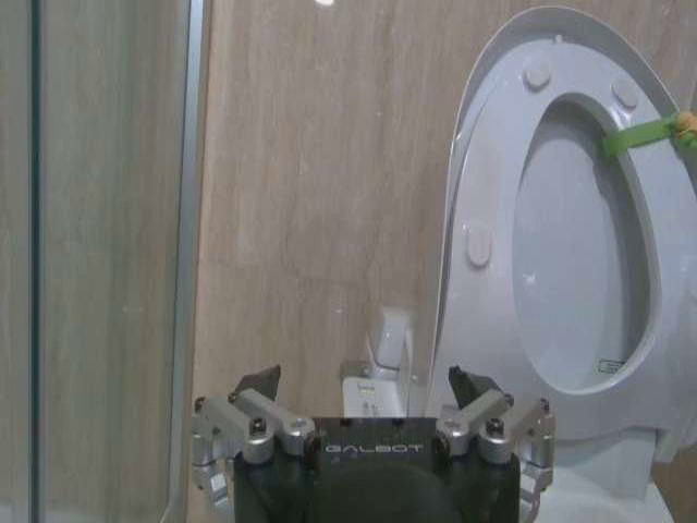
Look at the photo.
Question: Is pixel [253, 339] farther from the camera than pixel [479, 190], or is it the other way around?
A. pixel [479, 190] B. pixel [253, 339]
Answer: B.

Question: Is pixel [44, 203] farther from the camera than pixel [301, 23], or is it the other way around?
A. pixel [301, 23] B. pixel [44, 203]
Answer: A.

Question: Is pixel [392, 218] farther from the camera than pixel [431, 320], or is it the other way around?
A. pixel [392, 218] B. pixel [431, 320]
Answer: A.

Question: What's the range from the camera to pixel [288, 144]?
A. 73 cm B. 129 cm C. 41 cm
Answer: A.

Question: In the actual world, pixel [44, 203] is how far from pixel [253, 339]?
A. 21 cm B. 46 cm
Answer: B.

